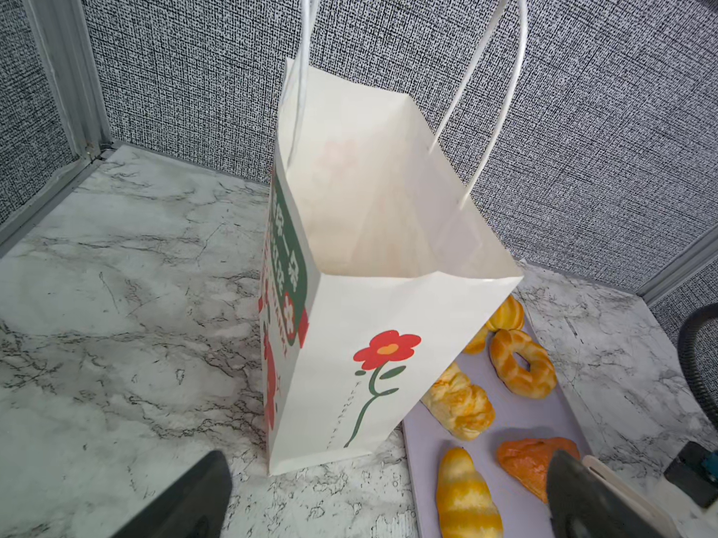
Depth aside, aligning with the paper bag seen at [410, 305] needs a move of 0.6 inches to the right and 0.2 inches up.
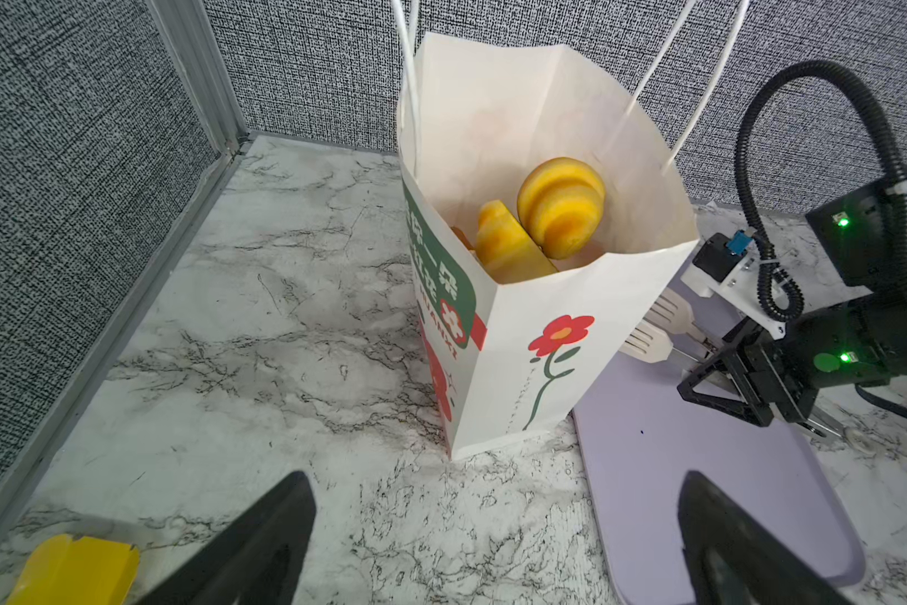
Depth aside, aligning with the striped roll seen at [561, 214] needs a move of 1.9 inches to the right and 0.5 inches up.
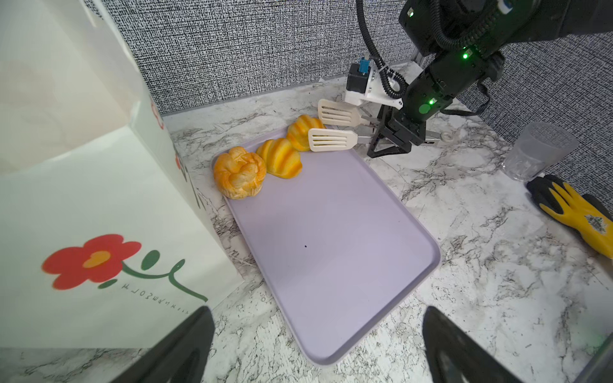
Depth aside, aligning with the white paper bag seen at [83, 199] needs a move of 4.0 inches to the left and 1.7 inches up.
